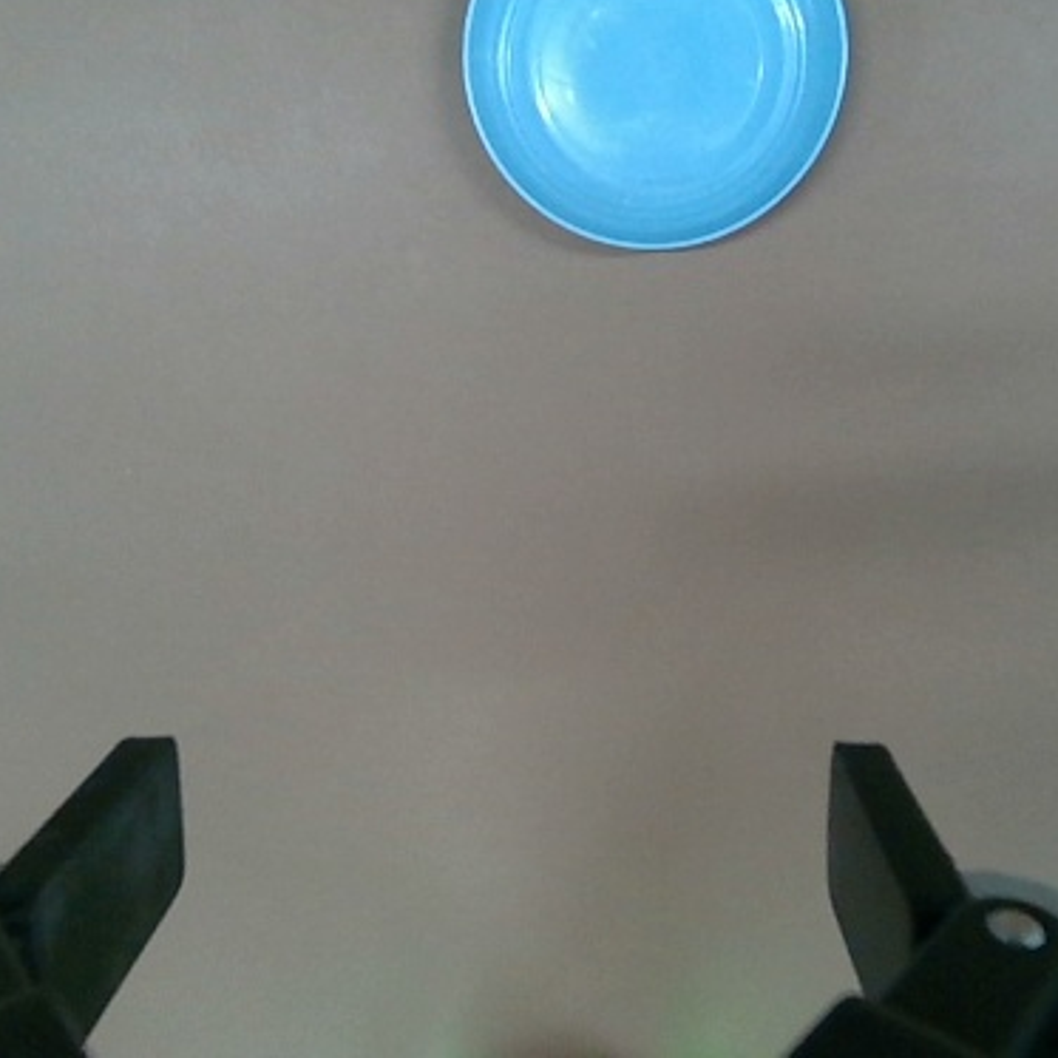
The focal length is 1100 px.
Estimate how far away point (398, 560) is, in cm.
63.5
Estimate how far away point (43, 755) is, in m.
0.655
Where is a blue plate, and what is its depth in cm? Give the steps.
Pixel: (656, 29)
Opposite edges: (463, 52), (846, 52)
Size in pixels = 846 − 463 = 383 px
Actual size ≈ 19.9 cm
Distance = focal length × actual size ÷ size in pixels = 1100 × 19.9 ÷ 383 = 57.2 cm
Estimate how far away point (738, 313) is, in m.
0.612
